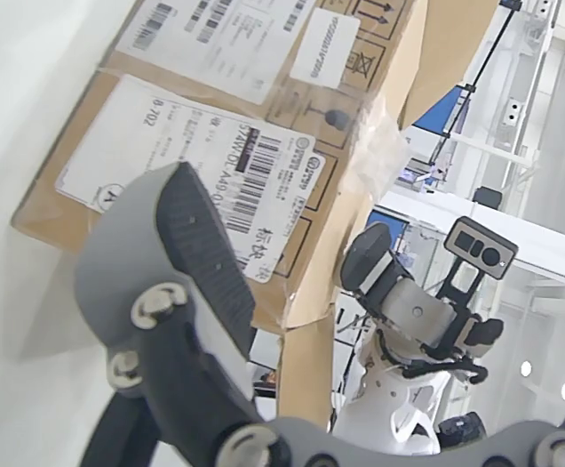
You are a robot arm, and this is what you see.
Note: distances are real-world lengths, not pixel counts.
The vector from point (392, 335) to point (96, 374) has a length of twenty-five centimetres.
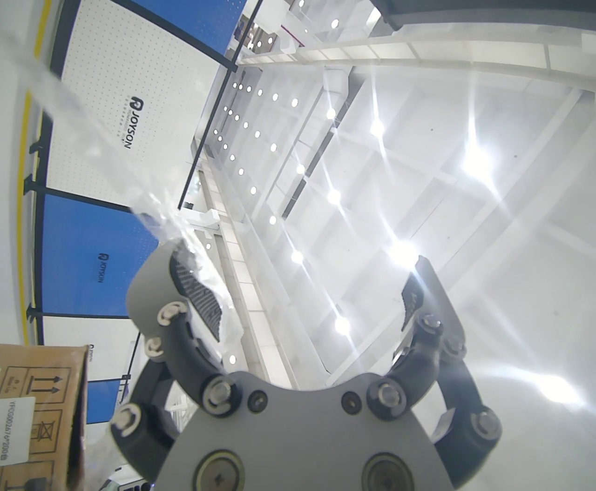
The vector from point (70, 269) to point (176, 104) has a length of one hundred eighty-eight centimetres.
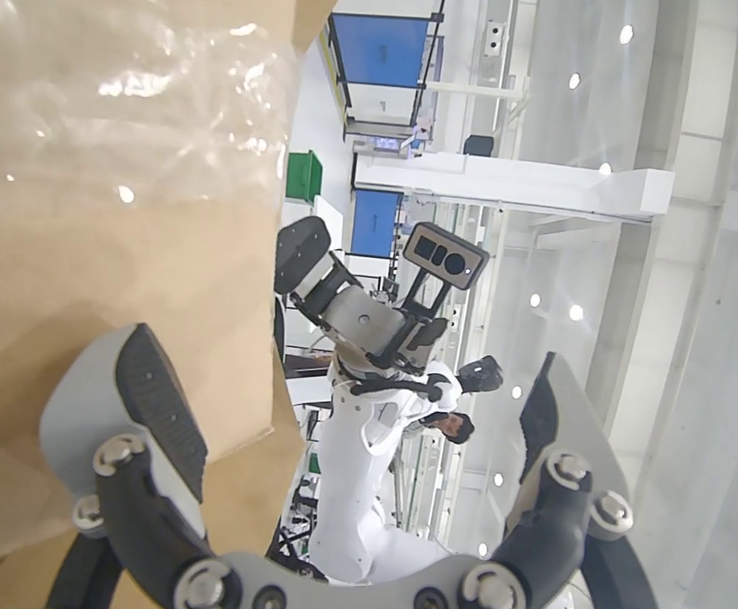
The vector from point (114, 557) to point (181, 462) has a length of two centimetres.
